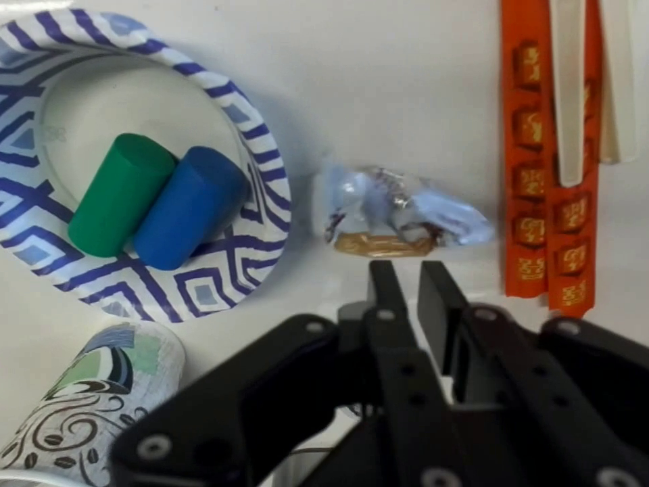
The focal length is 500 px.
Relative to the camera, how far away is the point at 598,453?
7.5 cm

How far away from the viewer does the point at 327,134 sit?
0.232 meters

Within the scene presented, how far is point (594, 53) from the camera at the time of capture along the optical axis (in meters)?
0.199

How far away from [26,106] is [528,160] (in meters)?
0.227

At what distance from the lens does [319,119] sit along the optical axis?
228 millimetres

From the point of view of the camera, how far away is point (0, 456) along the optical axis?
0.228 m

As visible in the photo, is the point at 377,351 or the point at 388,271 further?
the point at 388,271

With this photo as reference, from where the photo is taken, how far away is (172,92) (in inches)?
8.84

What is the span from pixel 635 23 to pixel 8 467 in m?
0.321

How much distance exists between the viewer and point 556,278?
0.856 feet

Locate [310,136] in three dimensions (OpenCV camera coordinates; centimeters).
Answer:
(-0.7, -5.0, 23.3)

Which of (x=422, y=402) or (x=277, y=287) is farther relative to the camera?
(x=277, y=287)

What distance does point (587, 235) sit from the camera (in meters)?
0.248

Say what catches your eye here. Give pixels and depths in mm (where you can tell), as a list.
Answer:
- blue cylinder (193, 210): 227 mm
- green cylinder (122, 196): 226 mm
- bowl (149, 101): 228 mm
- patterned paper cup (81, 412): 246 mm
- packet (405, 210)

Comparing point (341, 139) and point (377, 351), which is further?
point (341, 139)

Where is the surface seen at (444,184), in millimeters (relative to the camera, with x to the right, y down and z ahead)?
(58, -29, 244)

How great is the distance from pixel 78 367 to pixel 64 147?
123mm

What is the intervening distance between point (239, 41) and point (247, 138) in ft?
0.149
